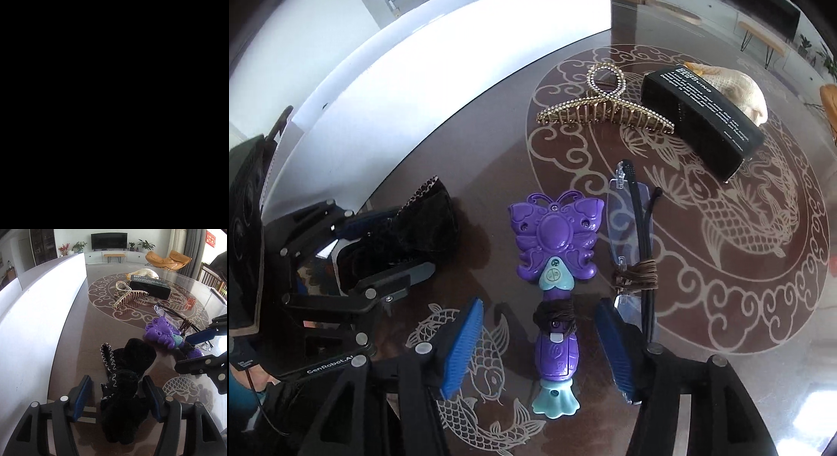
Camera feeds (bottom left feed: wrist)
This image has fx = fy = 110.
the glossy brown counter located at column 87, row 334 camera range: 171 mm
depth of the black fabric bow located at column 127, row 377: 93 mm
the spot at pixel column 172, row 363 camera range: 139 mm
Euclidean distance the spot at pixel column 106, row 268 to the black fabric bow located at column 127, row 377: 486 mm
